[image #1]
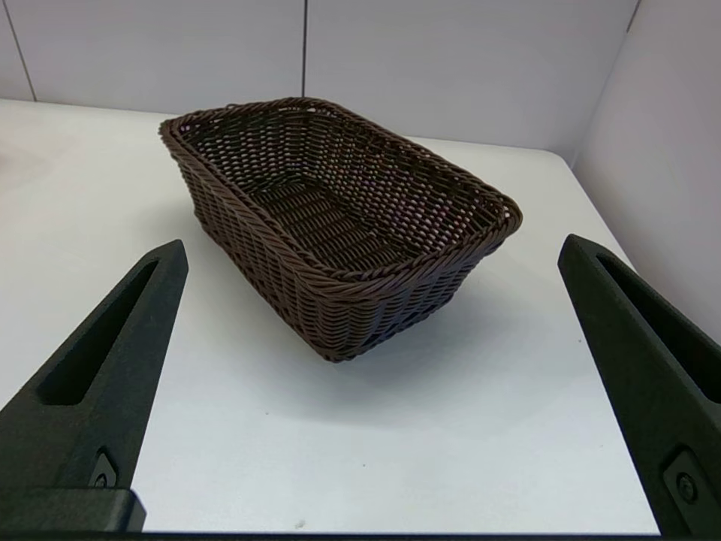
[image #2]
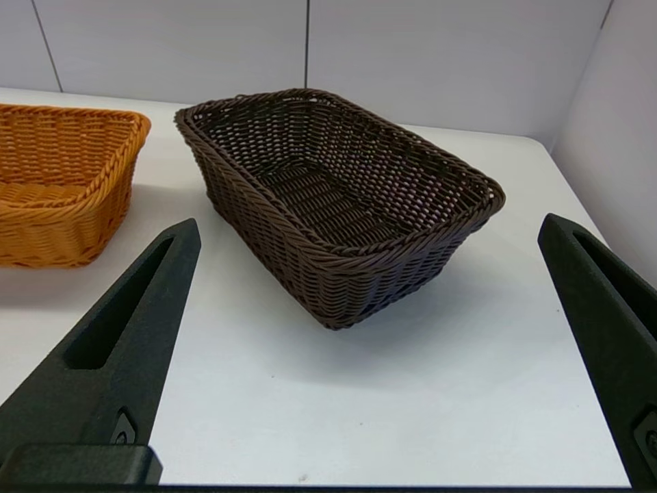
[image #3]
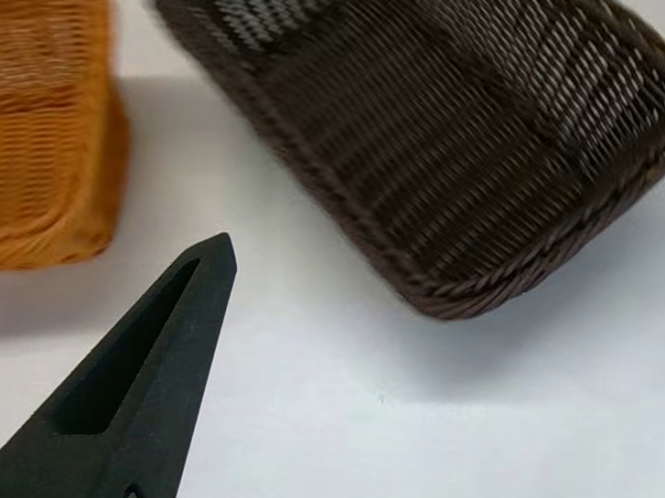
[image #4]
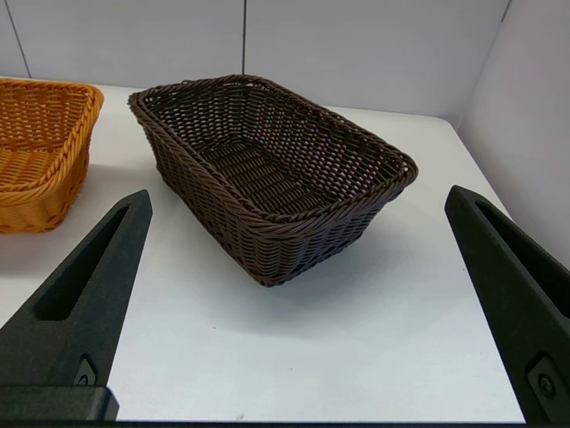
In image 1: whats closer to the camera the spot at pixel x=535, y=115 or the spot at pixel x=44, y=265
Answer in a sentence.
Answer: The spot at pixel x=44, y=265 is nearer the lens.
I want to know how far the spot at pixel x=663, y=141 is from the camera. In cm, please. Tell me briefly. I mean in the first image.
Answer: Depth: 57.7 centimeters.
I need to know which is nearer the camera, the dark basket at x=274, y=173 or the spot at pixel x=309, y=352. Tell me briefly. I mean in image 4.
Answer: The spot at pixel x=309, y=352, I think.
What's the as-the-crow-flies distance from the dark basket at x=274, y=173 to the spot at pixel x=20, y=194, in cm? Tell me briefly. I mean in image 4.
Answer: ~30.1 centimeters
